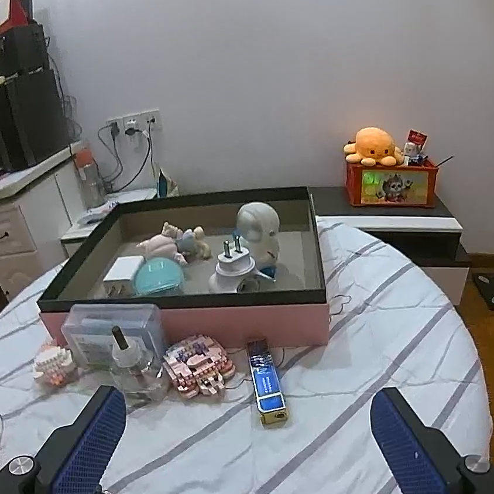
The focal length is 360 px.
the pink brick model at 199,364 span across (centimeters): 4.9
the orange plush at 374,145 distance from the pink brick model at 199,364 (centimeters): 109.2
camera-to-pink brick model at 199,364 distance (centimeters): 28.1
